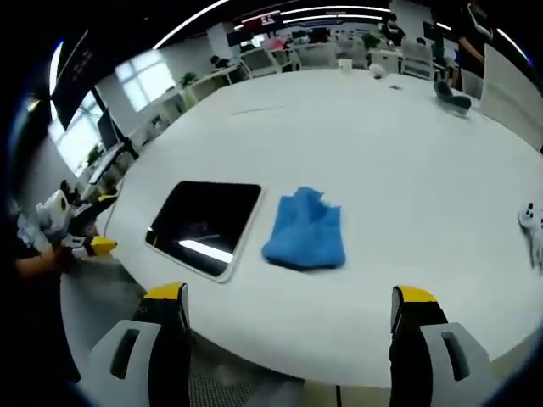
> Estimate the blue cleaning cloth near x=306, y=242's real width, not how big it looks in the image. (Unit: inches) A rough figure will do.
Close to 3in.
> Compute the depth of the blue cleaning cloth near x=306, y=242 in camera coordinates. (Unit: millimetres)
Approximately 185mm.
